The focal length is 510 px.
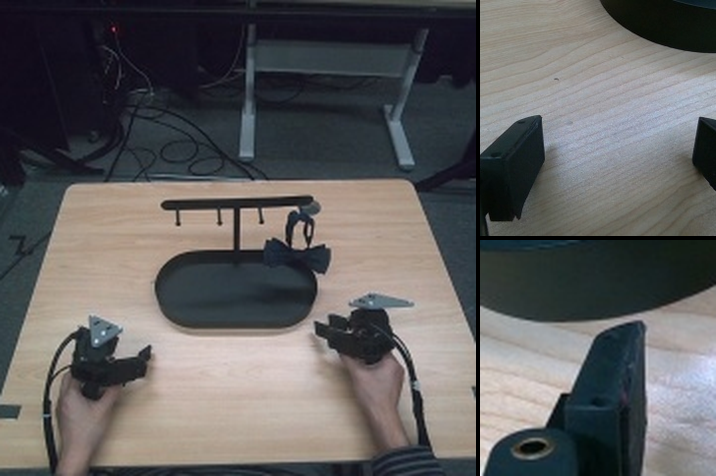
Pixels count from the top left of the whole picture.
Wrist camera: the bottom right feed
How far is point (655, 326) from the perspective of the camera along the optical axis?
13.1cm

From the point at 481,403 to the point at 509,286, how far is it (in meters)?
0.03

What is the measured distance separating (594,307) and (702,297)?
2.8cm

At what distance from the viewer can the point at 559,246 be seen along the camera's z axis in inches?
4.41

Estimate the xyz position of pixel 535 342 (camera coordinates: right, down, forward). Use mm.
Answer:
(-16, -4, 143)

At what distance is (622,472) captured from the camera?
0.08 m

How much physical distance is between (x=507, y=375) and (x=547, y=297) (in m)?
0.02

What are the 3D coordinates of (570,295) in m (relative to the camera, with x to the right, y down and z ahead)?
(-0.006, -0.015, 0.129)

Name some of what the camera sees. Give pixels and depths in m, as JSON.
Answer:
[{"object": "tray wall", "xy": [653, 267], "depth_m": 0.118}]

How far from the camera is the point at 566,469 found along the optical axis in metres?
0.07

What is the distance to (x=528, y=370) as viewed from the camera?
0.14 metres

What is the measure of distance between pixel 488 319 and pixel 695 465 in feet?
0.25

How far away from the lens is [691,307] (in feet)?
0.42

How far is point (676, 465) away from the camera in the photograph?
111 millimetres

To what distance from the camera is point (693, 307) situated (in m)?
0.13
